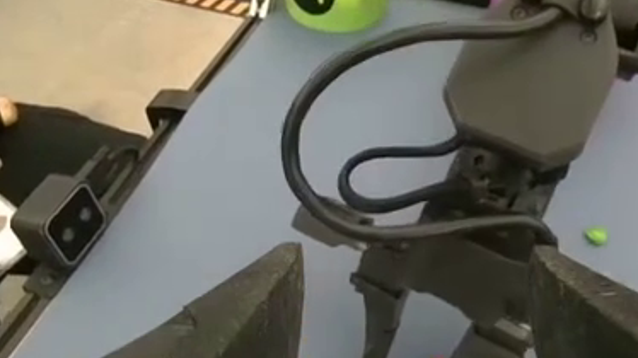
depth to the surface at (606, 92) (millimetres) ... 199
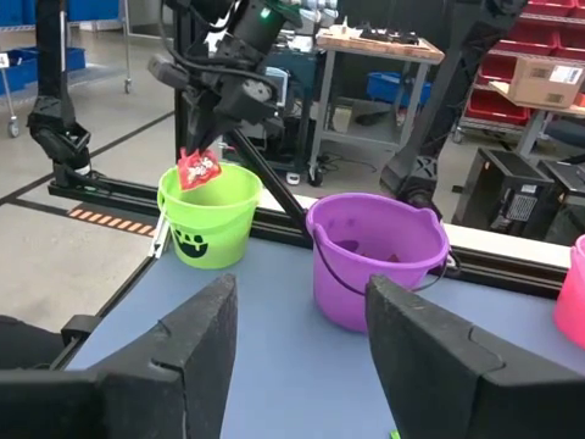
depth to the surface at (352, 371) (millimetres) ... 451
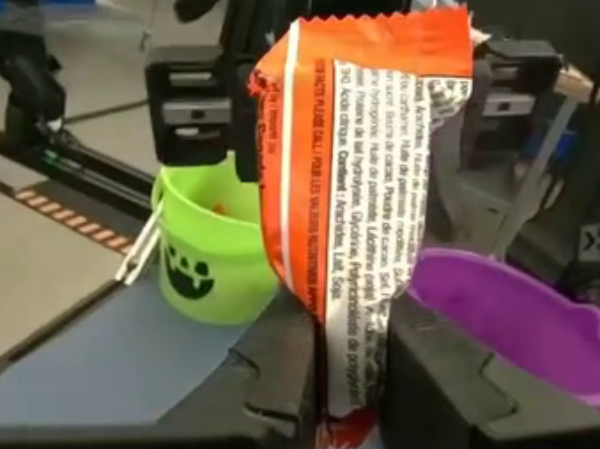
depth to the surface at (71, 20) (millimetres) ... 3934
